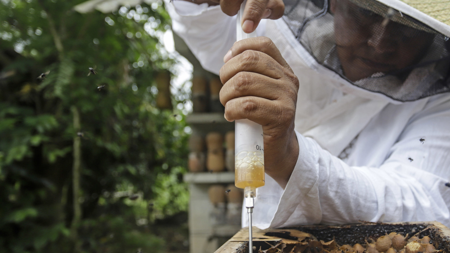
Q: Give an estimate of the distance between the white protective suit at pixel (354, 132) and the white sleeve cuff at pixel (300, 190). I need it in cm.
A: 21.3 cm
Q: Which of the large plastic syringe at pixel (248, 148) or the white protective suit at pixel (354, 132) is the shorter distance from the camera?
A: The large plastic syringe
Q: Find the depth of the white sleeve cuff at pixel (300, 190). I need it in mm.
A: 414 mm
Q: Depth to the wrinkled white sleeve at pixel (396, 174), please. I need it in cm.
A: 51.4 cm
